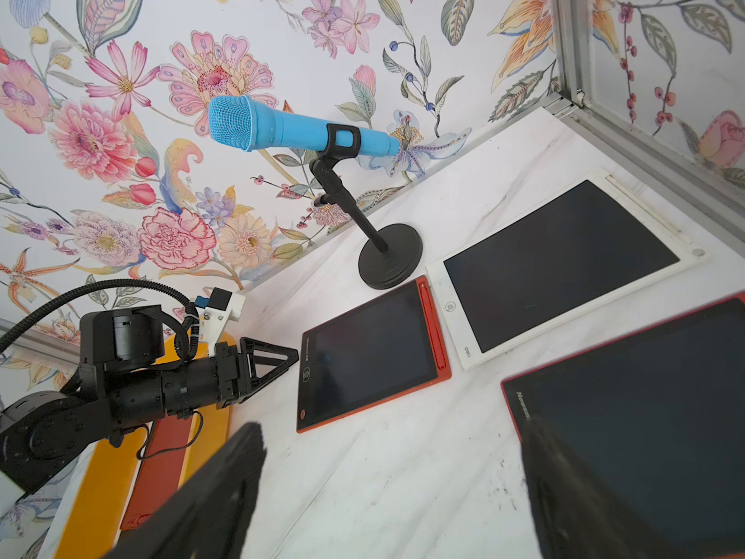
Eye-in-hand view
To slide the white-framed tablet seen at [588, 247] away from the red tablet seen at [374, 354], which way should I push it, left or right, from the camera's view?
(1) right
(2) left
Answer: (1) right
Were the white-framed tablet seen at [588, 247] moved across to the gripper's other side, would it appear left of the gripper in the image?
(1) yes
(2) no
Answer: (1) yes
